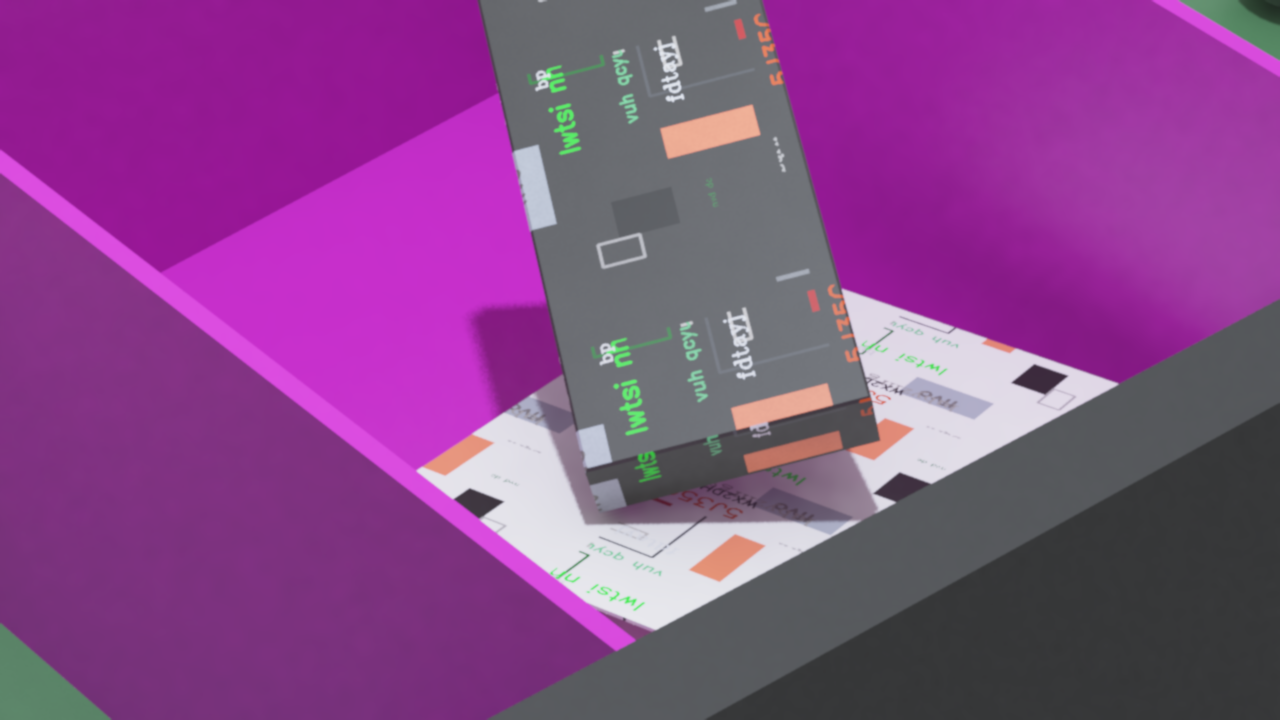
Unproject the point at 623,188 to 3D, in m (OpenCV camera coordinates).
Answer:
(-0.004, -0.047, 1.039)

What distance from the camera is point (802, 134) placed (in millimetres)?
1208

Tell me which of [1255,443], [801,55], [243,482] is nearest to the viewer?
[1255,443]

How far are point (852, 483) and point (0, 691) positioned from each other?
24.6cm

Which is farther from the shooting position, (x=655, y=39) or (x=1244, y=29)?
(x=1244, y=29)

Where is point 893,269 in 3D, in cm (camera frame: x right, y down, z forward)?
(8.0, -2.9, 120.5)

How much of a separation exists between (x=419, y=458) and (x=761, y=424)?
0.183m

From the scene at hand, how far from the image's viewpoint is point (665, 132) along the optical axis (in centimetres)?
104.6

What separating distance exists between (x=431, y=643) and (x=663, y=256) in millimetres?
153

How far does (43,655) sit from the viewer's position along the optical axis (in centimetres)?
107.9

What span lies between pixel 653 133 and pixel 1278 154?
175 millimetres

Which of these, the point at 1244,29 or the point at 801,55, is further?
the point at 1244,29

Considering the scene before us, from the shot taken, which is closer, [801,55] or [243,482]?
[243,482]

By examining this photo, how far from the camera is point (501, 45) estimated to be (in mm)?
1068

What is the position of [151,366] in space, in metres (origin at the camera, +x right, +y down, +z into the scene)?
(-0.123, 0.002, 0.962)

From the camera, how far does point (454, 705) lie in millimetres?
927

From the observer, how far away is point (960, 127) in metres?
1.153

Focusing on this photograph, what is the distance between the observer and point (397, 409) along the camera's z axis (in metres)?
1.167

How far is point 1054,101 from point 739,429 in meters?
0.180

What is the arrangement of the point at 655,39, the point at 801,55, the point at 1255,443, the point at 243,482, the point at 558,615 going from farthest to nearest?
1. the point at 801,55
2. the point at 655,39
3. the point at 243,482
4. the point at 558,615
5. the point at 1255,443

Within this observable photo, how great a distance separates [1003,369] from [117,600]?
270mm

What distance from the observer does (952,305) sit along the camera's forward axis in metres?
1.192

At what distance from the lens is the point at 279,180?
122.6cm
